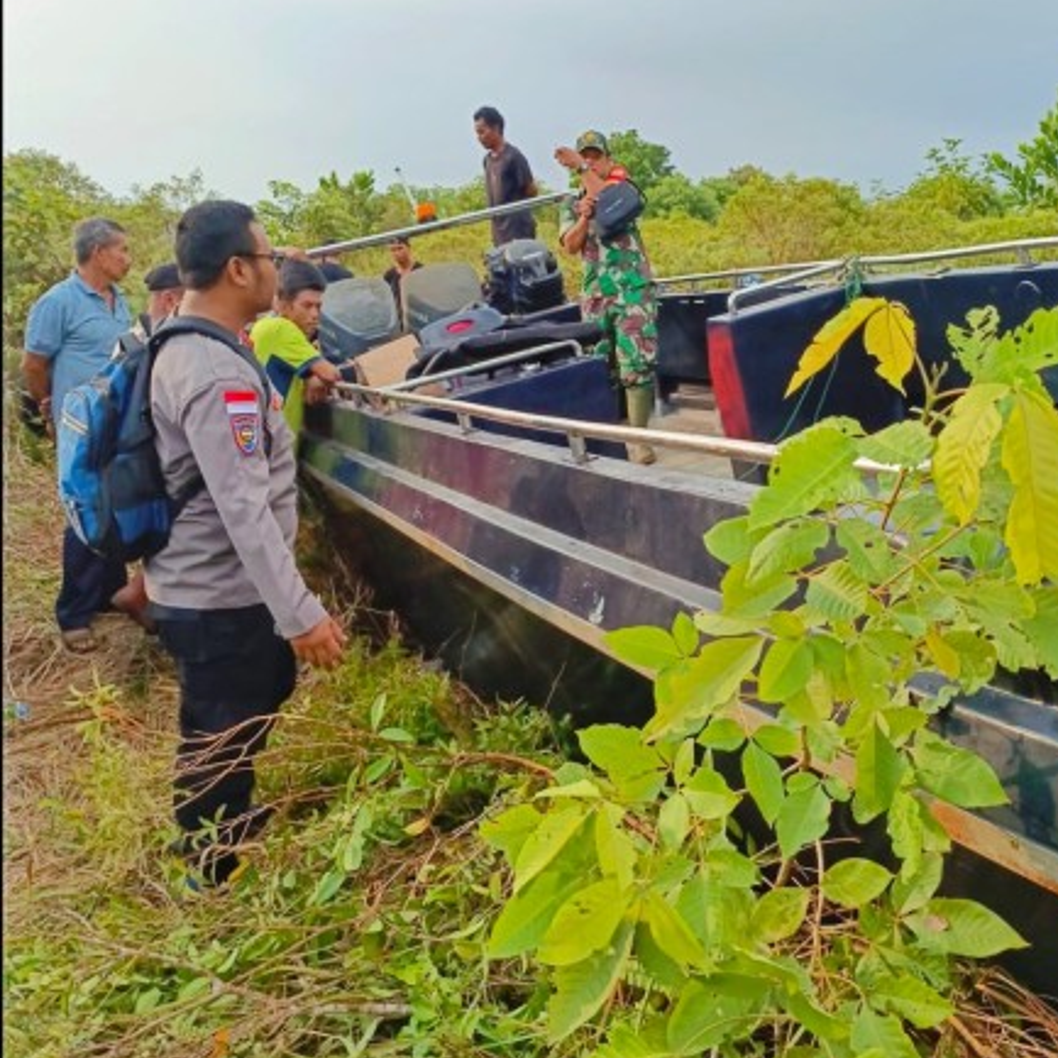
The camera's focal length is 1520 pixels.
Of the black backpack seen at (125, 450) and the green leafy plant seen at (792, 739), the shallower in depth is the green leafy plant.
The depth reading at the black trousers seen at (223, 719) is four hundred thirty centimetres.
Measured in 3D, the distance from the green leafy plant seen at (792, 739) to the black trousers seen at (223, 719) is two hundred twenty-eight centimetres.
